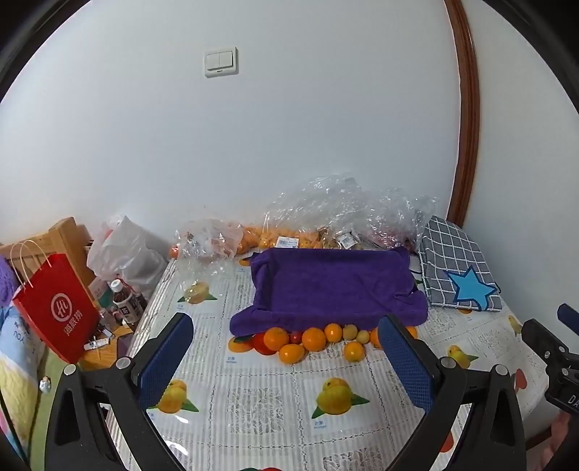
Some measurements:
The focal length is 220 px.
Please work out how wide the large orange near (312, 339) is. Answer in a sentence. The real-world width of the large orange near (312, 339) is close to 3.9 cm.
